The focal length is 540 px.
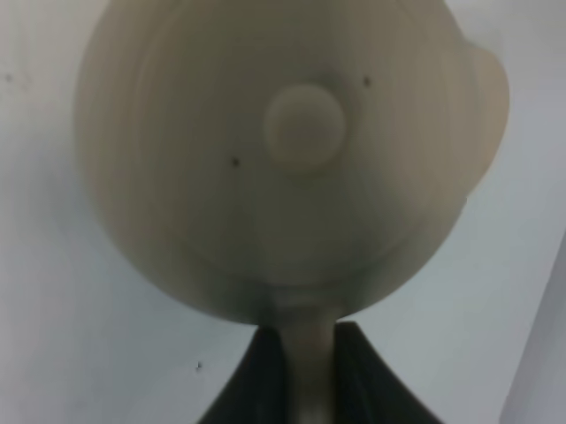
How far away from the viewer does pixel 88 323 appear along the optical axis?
239 mm

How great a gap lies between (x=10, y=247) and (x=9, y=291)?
19mm

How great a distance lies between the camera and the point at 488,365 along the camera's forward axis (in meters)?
0.507

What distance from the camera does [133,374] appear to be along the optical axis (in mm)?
268

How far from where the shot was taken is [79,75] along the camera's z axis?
0.188 m

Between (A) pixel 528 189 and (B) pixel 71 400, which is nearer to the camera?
(B) pixel 71 400

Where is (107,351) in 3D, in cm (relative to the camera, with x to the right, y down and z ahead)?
(-8.2, 6.4, 25.2)

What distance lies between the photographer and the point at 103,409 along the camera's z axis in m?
0.267

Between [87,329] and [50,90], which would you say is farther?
[87,329]

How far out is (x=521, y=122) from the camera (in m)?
0.353

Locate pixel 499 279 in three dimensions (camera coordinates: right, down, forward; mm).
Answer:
(173, 54, 439)

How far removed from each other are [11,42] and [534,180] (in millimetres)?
351

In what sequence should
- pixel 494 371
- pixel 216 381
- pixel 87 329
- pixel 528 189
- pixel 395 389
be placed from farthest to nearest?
pixel 494 371
pixel 528 189
pixel 216 381
pixel 87 329
pixel 395 389

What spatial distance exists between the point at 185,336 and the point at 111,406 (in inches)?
1.92

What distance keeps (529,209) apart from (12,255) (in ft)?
1.168

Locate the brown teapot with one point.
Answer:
[283,150]

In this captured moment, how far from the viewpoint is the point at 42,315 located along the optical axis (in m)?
0.225

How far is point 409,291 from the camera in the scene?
375 mm
